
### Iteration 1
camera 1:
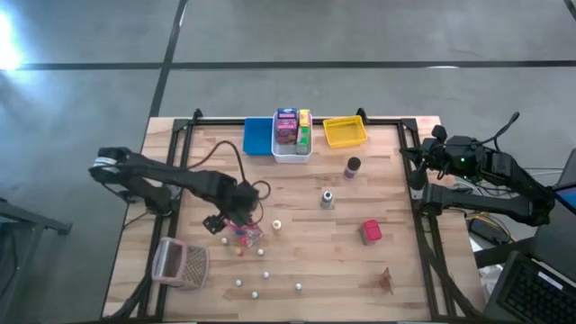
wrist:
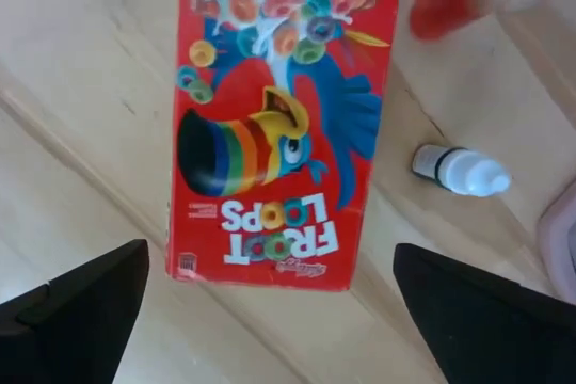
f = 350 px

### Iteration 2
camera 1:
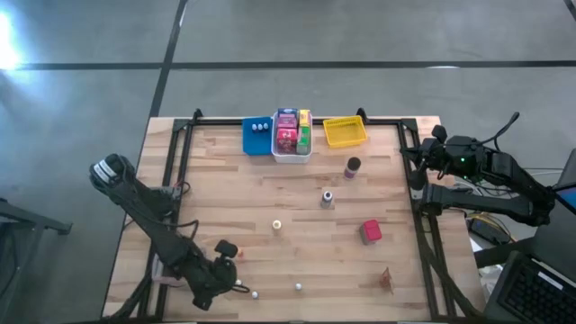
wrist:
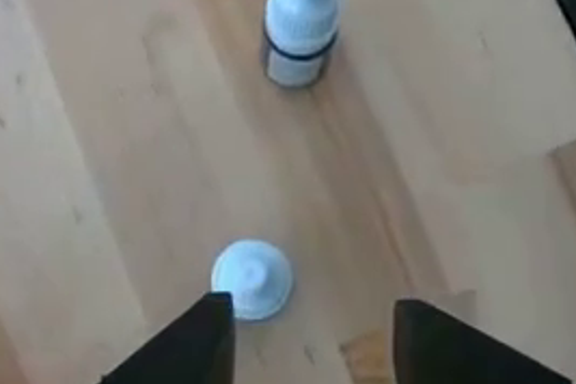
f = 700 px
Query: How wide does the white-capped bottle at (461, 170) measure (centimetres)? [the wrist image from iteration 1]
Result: 1.8
